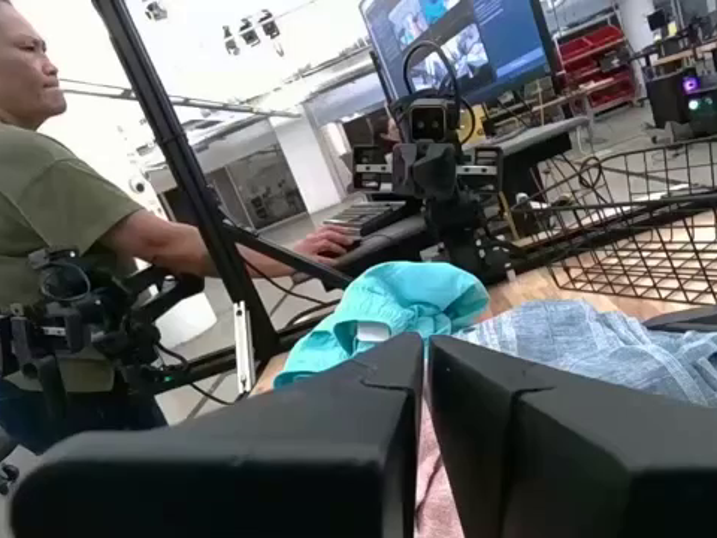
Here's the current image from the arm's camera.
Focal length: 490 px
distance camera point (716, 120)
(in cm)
Point (716, 120) sits about 402.3cm away.
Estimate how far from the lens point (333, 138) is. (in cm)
I'd say 530.4cm.
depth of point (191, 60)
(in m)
That's 4.794m.
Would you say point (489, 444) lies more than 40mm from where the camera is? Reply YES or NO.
YES
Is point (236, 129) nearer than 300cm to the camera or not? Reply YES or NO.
NO
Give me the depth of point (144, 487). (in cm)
4.3cm or so.
